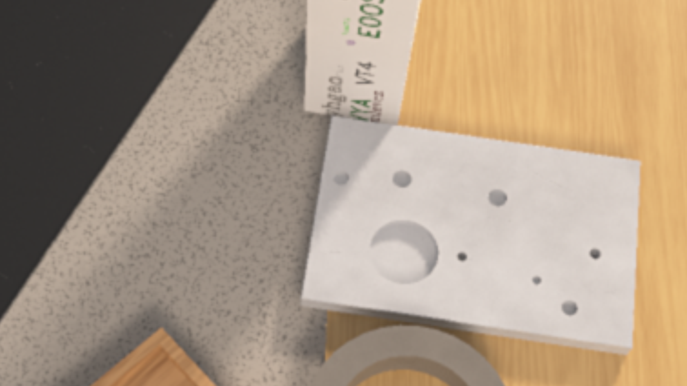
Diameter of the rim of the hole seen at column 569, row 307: 0.9 centimetres
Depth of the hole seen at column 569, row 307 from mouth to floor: 0.5 centimetres
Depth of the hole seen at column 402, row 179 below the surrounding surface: 0.4 centimetres
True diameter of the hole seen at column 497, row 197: 1.1 centimetres
